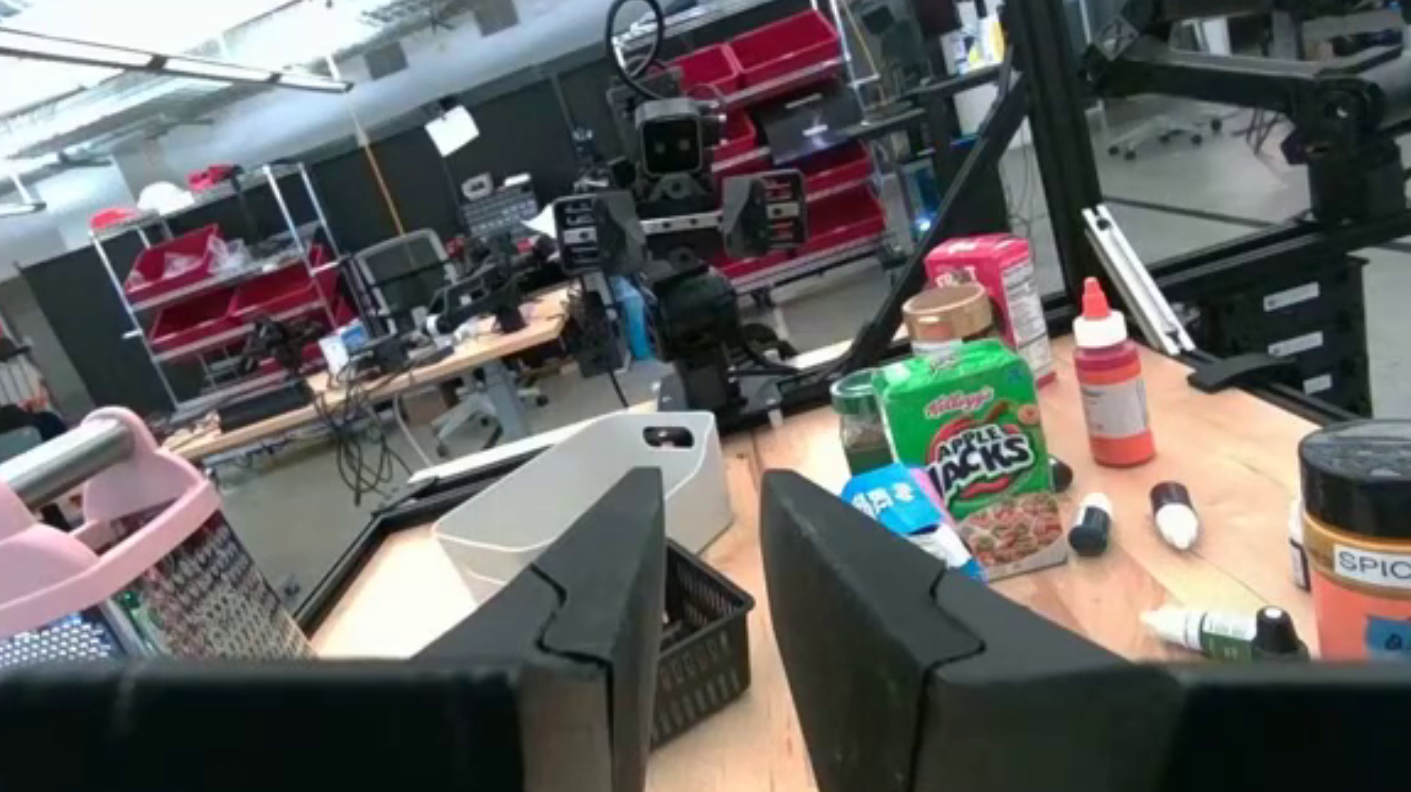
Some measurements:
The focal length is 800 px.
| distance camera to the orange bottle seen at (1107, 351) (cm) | 48 |
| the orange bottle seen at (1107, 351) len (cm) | 12 |
